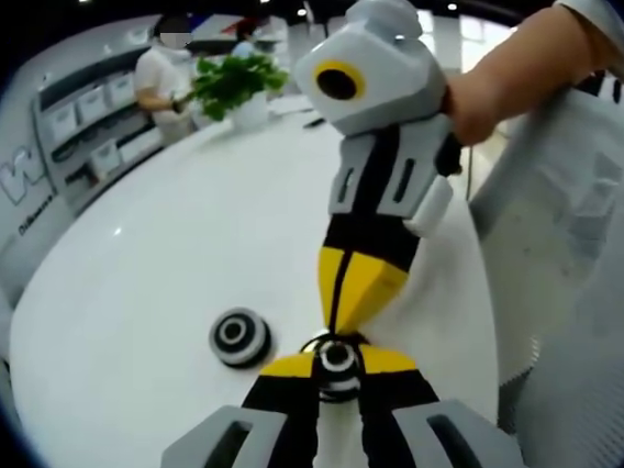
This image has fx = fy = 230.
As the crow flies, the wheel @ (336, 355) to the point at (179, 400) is 12 cm.
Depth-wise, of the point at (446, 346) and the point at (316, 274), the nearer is the point at (446, 346).
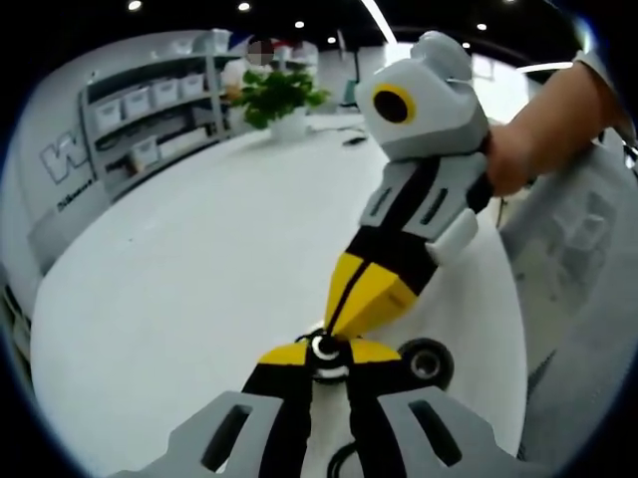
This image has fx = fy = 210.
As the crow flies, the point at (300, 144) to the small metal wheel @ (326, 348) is 66 cm.
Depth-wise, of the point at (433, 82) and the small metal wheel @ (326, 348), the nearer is the point at (433, 82).
